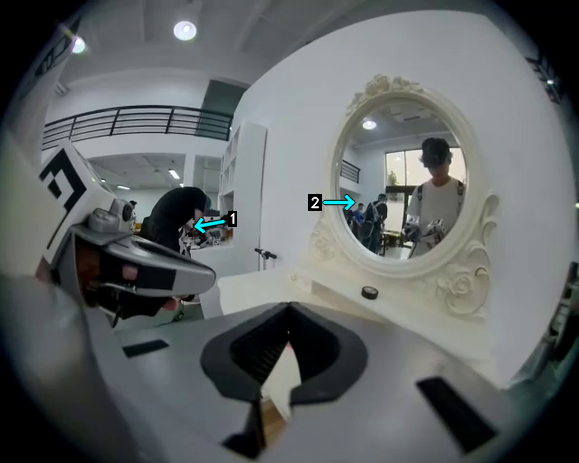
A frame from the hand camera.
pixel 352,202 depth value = 50.0 cm
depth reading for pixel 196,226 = 118.9 cm
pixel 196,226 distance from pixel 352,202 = 137.5 cm
